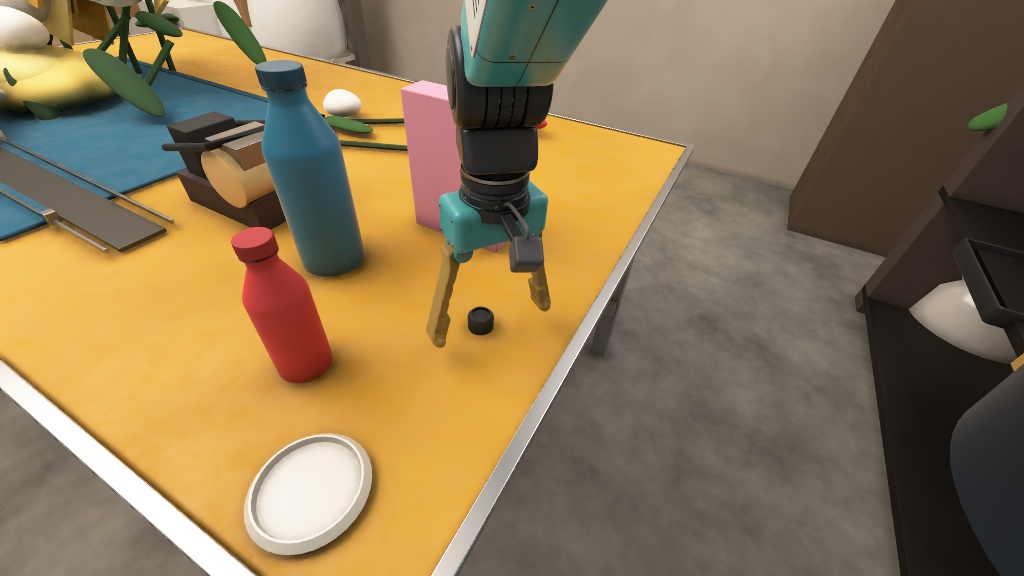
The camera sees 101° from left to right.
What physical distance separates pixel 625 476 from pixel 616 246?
772 mm

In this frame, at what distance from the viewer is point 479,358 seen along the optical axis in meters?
0.517

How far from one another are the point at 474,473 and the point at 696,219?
84.65 inches

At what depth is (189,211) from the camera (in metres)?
0.725

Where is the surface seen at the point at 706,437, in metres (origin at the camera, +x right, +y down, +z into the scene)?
(0.588, 0.452, 1.283)

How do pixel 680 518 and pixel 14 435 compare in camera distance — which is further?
pixel 14 435

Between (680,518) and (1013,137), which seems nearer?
(680,518)

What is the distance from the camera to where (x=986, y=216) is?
51.41 inches

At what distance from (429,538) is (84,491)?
128.4cm

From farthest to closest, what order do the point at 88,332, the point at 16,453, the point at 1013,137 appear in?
the point at 1013,137, the point at 16,453, the point at 88,332

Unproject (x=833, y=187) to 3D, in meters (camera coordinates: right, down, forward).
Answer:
(1.509, -0.472, 1.993)

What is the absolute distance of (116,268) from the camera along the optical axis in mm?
608

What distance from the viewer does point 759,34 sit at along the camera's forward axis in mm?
2212

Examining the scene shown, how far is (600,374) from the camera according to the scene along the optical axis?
144.2 centimetres

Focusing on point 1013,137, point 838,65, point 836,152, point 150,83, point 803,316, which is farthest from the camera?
point 838,65

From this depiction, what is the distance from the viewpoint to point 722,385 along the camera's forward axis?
1431 millimetres

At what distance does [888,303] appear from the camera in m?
1.670

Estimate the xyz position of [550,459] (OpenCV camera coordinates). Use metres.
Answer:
(0.109, 0.488, 1.207)

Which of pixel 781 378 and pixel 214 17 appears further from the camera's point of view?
pixel 214 17

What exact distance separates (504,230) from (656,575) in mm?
1028

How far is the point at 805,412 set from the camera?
136.7 centimetres

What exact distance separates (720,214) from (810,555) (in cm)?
166.7

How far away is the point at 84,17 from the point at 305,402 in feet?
4.548
